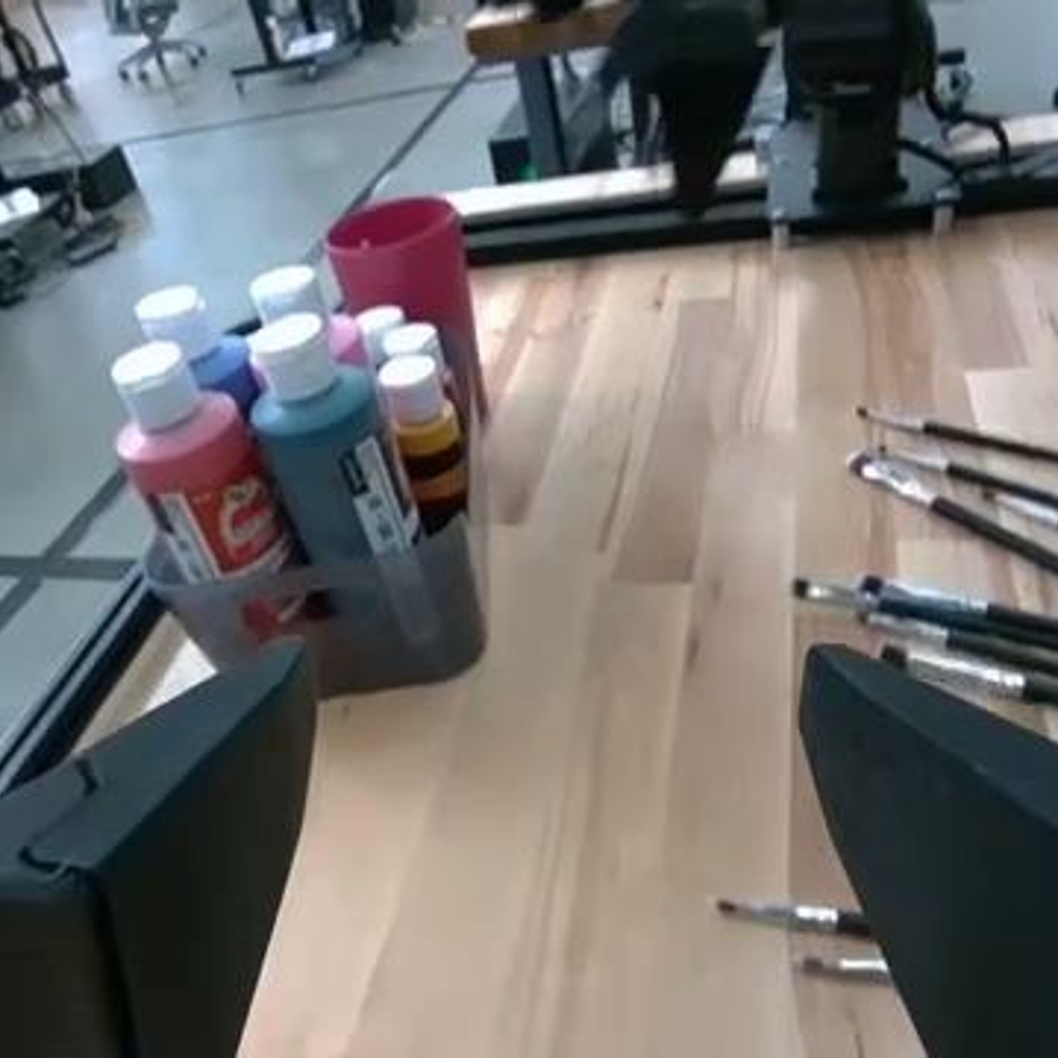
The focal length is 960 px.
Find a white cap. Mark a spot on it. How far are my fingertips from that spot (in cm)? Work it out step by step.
Where the fingertips would meet: pixel (564, 704), depth ≈ 11.0 cm
White cap: pixel (289, 354), depth ≈ 34.3 cm
Ahead = object depth - fingertip depth = 34.3 - 11.0 = 23.3 cm
Right of the fingertips ≈ -7.7 cm
Down from the fingertips ≈ -8.5 cm
Straight-line distance = √(ahead² + right² + down²) = √(23.3² + (-7.7)² + (-8.5)²) = 26.0 cm
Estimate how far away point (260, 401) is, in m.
0.370
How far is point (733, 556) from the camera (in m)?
0.447
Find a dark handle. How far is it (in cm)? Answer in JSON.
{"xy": [962, 515], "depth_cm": 42.6}
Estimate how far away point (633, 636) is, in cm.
42.2
